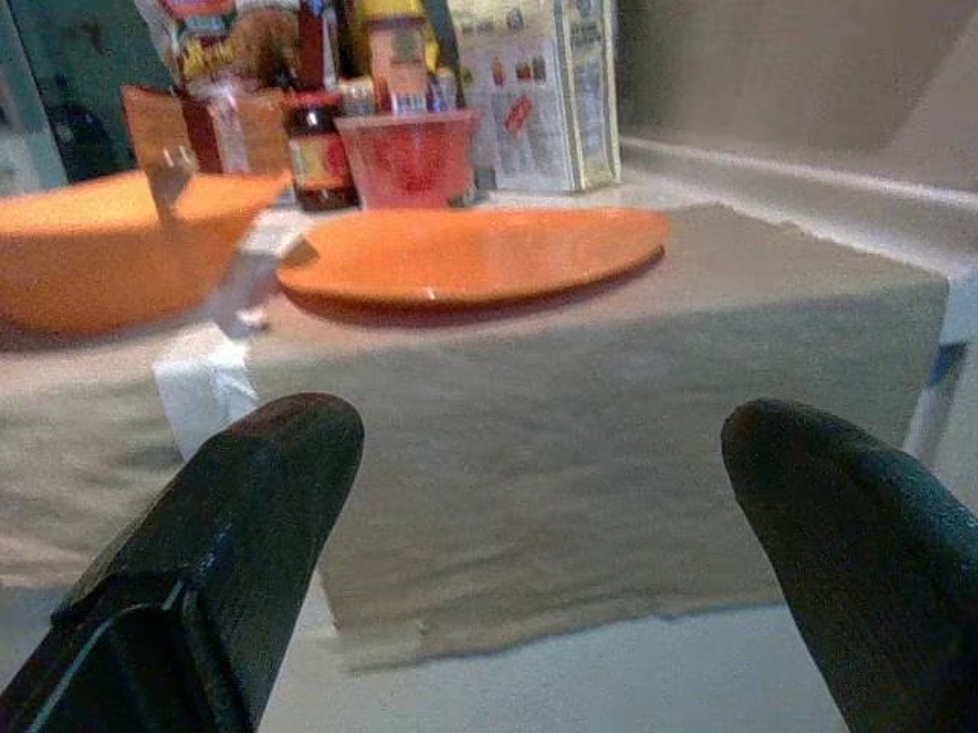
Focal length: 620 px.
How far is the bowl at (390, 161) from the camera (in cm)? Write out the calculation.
True span ~ 10.3 cm
Edge pixels: (350, 164), (467, 157)
Apparent span = sqrt((467 - 350)**2 + (164 - 157)**2) = 117 px
Depth = focal length * true span / apparent span = 620 * 10.3 / 117 = 54.6 cm
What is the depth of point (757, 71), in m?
0.468
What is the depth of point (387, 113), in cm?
53.7
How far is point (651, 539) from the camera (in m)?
0.347
